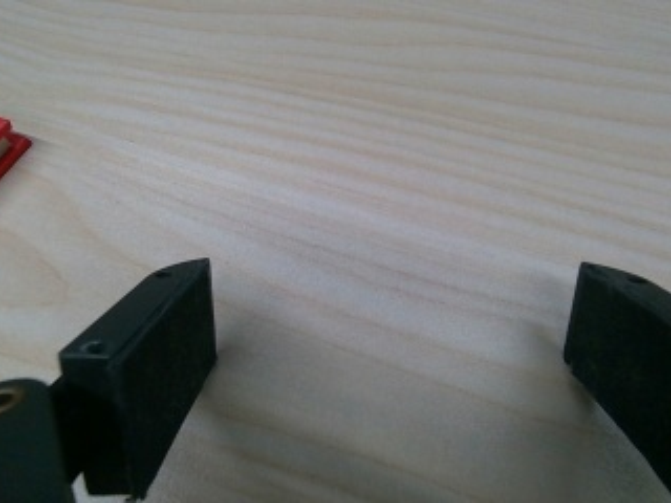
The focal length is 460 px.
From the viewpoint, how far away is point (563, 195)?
0.122 meters

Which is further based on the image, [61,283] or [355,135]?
[355,135]

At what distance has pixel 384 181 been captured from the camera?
12.5 centimetres

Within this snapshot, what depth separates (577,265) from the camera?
11.1 cm

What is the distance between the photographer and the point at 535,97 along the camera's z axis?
0.141 meters

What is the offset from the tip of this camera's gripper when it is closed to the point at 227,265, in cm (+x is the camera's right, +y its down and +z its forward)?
(-3.8, -0.5, 0.1)

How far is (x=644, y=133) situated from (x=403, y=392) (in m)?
0.108

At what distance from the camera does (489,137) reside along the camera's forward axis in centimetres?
13.3

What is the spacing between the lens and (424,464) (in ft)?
0.293

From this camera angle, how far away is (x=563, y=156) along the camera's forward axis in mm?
129

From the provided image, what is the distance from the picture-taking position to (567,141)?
0.132m

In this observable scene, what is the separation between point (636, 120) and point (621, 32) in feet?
0.143

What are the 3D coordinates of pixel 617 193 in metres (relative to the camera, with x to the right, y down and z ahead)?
(0.077, -0.016, 0.122)

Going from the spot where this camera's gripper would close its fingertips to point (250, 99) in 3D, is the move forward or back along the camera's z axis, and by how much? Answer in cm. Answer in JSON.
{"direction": "forward", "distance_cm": 3.0}

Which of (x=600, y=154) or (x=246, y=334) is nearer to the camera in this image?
(x=246, y=334)

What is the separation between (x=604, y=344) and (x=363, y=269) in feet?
0.176

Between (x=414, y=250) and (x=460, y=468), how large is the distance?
5.0 cm

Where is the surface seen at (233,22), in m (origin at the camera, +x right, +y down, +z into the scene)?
(-0.036, -0.081, 0.161)

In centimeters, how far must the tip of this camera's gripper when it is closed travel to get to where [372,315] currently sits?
0.9

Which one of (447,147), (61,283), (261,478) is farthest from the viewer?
(447,147)

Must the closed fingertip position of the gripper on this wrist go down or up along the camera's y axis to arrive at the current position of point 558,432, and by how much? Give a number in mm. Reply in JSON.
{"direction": "down", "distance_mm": 29}

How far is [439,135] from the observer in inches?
5.24

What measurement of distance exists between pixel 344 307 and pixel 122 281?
0.054 metres

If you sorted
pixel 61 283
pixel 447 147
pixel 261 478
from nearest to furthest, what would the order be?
1. pixel 261 478
2. pixel 61 283
3. pixel 447 147

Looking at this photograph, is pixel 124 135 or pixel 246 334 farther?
pixel 124 135

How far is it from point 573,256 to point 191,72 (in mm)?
127

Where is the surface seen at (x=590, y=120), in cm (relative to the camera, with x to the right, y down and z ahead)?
(7.7, -4.0, 13.6)
